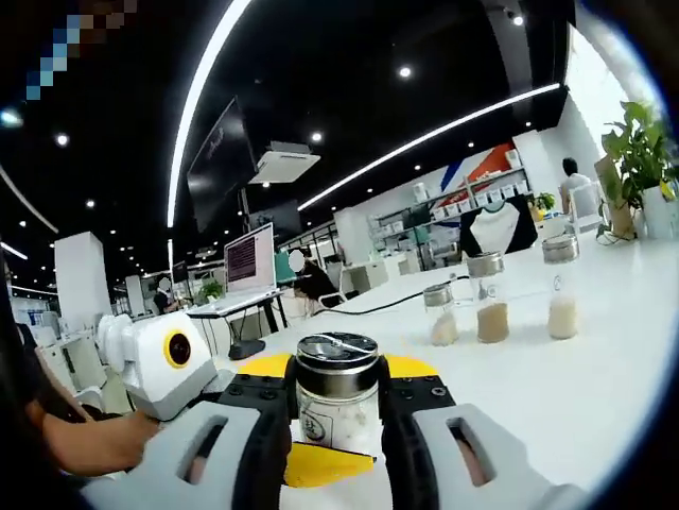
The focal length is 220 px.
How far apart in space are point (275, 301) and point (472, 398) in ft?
6.435

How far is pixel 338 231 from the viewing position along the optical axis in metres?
5.860

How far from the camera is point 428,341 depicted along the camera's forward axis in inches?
12.84

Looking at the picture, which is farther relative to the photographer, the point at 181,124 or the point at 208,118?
the point at 208,118

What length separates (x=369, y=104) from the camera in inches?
105.26

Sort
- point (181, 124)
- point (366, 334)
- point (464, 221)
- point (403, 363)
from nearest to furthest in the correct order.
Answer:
point (403, 363), point (366, 334), point (464, 221), point (181, 124)

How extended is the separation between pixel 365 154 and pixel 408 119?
1.217 metres

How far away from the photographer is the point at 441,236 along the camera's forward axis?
4798 mm

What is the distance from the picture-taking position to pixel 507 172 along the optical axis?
341.1 centimetres

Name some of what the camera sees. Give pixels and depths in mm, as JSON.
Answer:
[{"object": "bottle", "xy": [336, 409], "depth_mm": 88}, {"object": "laptop", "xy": [249, 257], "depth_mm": 820}]

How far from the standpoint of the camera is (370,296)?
84.0 centimetres

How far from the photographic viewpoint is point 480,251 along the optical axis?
3.272ft

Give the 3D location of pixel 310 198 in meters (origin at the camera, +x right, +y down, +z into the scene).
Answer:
(-0.663, -1.376, 5.316)

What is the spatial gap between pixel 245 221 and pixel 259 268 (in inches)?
9.78

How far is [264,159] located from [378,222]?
360.1 cm

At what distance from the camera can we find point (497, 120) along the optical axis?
3.148 meters

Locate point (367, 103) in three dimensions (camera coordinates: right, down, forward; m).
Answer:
(0.425, -2.141, 2.639)

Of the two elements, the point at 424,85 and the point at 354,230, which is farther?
the point at 354,230
